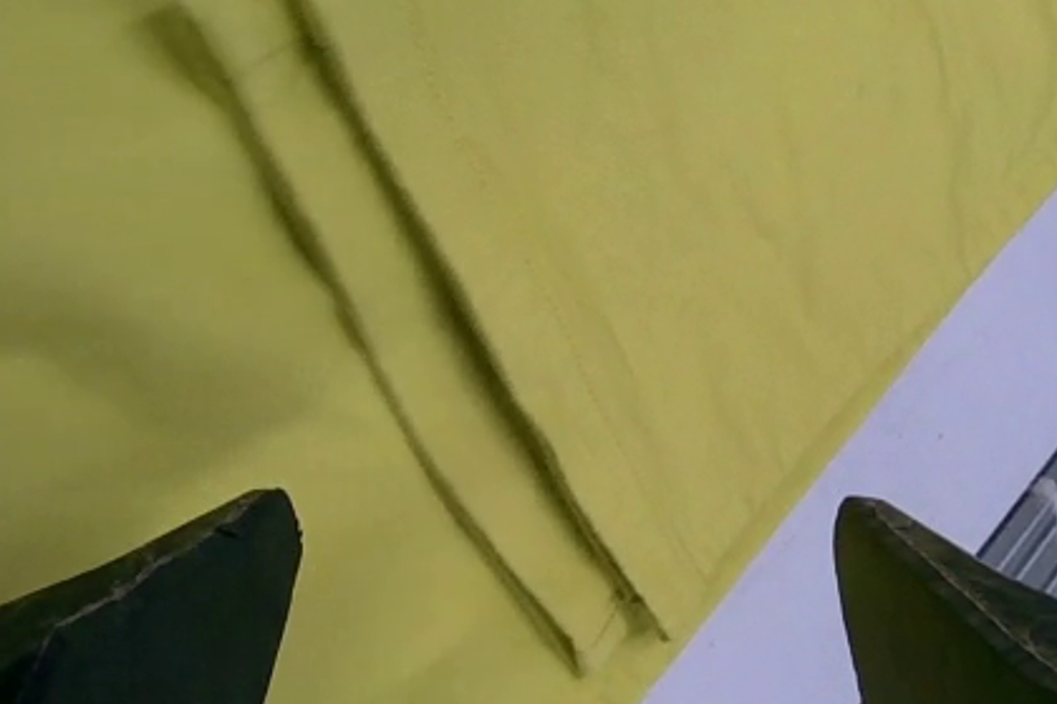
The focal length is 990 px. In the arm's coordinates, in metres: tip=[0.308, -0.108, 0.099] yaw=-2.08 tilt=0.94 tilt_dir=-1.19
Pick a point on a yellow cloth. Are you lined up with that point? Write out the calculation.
Yellow cloth: at (74, 334)
Going straight down, the gripper lands at: (334, 432)
Error right in the picture ≈ -0.048 m
Error up in the picture ≈ 0.025 m
Picture right, in the arm's axes = (cos(yaw), sin(yaw)) = (cos(-2.08), sin(-2.08)) = (-0.487, -0.873)
Picture up, in the arm's axes = (-sin(yaw), cos(yaw)) = (0.873, -0.487)
Move = error right × picture right + error up × picture up = -0.048 × (-0.487, -0.873) + 0.025 × (0.873, -0.487) = (0.045, 0.030) m
New position = tip + move = (0.308, -0.108) + (0.045, 0.030) = (0.353, -0.078) m
Distance to move = √(0.045² + 0.030²) = 0.054 m
Lined up (within 0.02 m)? 0.054 ≥ 0.02, so no
